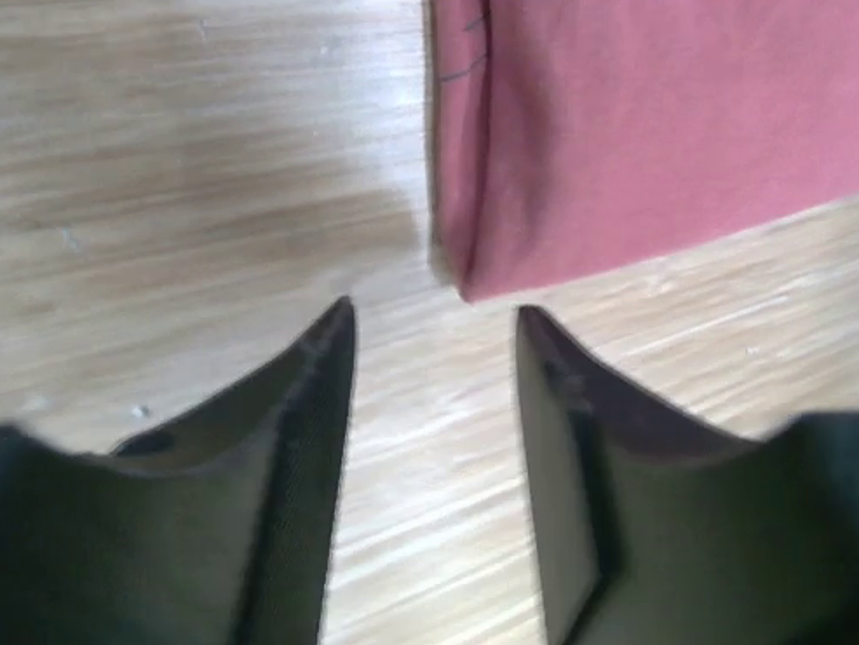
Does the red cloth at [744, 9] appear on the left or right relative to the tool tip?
Right
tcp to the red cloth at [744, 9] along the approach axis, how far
Approximately 84 millimetres
